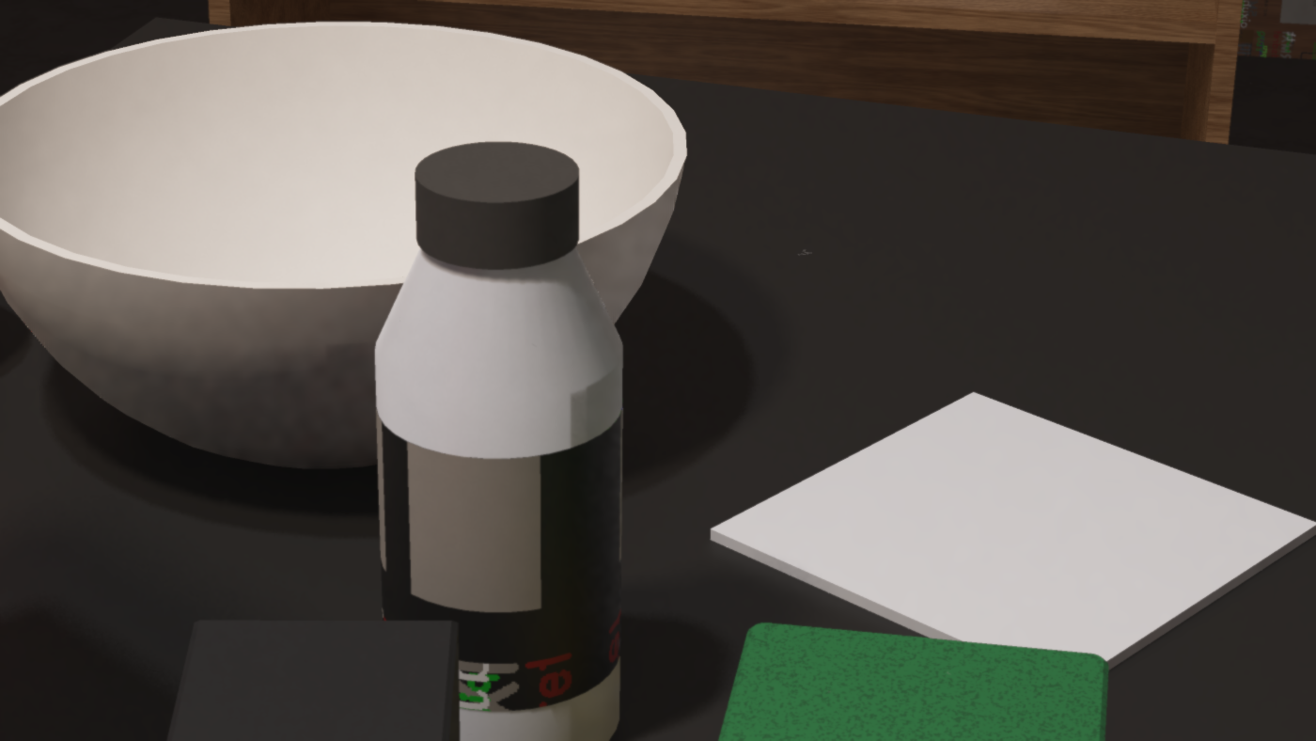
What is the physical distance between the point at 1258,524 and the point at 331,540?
0.672ft

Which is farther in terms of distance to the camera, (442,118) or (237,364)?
(442,118)

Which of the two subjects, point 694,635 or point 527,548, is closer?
point 527,548

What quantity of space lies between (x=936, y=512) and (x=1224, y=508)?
2.55 inches

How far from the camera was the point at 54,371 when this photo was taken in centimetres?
73.3

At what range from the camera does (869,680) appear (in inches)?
21.55

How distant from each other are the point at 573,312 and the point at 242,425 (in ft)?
0.428

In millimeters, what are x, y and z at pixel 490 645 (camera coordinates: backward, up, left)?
(-561, -51, 31)

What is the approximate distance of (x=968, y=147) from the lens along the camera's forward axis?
2.880 ft

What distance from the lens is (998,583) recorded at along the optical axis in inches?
25.17

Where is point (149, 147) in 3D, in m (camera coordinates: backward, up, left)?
(-0.753, 0.056, 0.128)

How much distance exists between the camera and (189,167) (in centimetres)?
75.9

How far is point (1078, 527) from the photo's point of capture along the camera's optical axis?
0.662 metres

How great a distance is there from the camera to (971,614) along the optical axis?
62.7 cm

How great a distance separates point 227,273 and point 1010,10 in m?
1.008

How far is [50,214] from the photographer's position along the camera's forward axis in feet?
2.376

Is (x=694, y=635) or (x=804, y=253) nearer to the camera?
(x=694, y=635)
